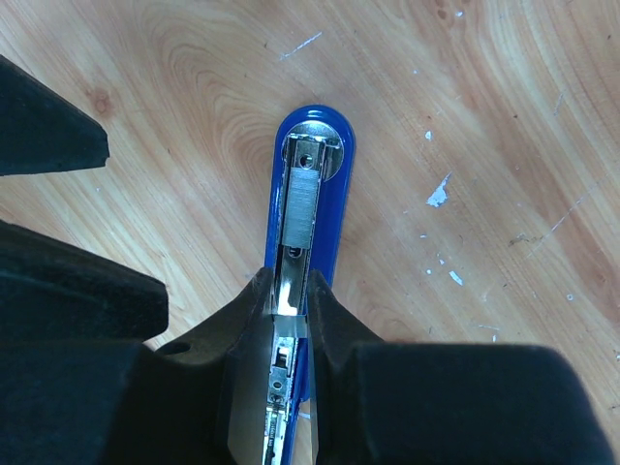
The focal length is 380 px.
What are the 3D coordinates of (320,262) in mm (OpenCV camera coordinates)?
(6, 16, 185)

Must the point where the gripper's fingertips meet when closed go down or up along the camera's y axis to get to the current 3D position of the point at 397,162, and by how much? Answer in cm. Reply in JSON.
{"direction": "up", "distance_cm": 5.1}

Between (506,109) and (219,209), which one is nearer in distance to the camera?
(506,109)

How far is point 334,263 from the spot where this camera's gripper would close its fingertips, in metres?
0.046

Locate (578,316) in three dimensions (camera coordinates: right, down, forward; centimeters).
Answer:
(13.2, 4.2, 18.1)

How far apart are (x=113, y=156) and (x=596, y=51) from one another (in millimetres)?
228

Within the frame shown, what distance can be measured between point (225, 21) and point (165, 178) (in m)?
0.081

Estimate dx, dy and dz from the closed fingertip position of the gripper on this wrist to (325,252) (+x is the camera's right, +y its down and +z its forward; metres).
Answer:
(0.016, -0.009, 0.035)

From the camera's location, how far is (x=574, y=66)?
6.22 inches

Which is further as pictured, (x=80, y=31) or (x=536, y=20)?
(x=80, y=31)

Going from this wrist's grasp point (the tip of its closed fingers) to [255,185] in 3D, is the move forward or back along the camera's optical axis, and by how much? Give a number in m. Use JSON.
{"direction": "forward", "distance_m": 0.039}

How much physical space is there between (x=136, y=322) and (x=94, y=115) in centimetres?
16.1

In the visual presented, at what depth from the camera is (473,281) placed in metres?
0.185

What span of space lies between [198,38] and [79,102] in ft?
0.233

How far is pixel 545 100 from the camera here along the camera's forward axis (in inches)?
6.39

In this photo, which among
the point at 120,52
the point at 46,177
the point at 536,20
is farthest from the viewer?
the point at 46,177

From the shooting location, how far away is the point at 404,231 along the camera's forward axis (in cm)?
18.4

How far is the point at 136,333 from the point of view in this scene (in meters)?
0.074

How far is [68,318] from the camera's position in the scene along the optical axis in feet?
0.202

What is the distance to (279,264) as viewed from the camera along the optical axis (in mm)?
165

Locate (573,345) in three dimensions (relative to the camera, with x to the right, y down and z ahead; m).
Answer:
(0.132, 0.057, 0.185)

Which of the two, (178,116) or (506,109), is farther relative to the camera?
(178,116)

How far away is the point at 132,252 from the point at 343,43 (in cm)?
15.3

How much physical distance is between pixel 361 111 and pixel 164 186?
107mm

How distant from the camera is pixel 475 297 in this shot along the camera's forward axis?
0.186m

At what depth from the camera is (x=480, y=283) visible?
0.605 ft

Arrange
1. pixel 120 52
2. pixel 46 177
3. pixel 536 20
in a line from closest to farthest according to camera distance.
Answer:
pixel 536 20, pixel 120 52, pixel 46 177
